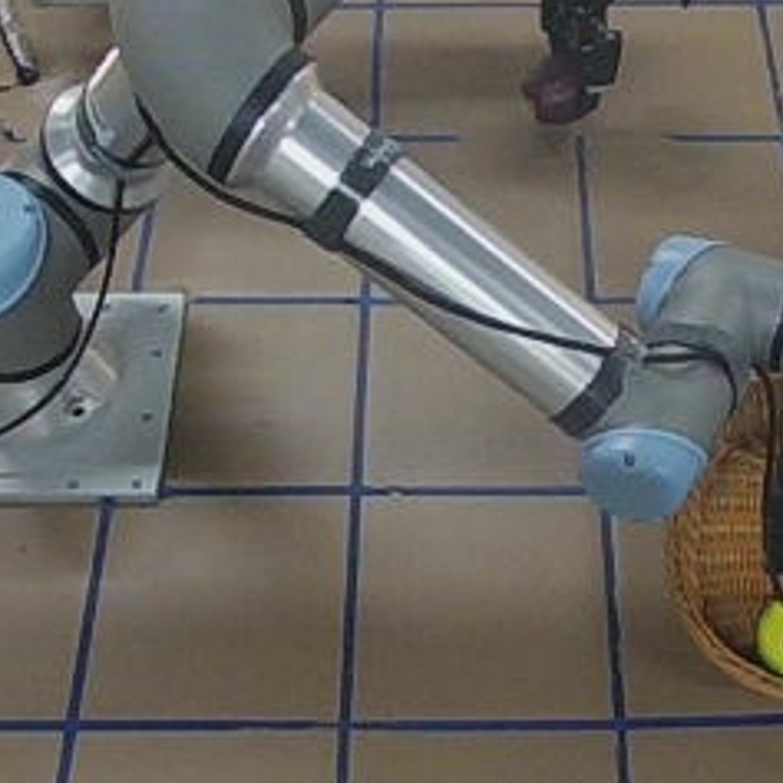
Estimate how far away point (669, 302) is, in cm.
86.6
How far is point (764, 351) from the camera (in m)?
0.843
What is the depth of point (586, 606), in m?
1.120
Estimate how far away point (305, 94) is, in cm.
72.6
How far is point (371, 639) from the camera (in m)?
1.106
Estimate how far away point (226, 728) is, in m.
1.064
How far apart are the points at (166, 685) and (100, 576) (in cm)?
13.4
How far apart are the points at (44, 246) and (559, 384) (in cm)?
52.2
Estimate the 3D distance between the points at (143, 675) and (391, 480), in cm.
29.7
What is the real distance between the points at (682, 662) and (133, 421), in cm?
58.4
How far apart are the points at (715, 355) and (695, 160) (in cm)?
66.1
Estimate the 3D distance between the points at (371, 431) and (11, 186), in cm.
39.2
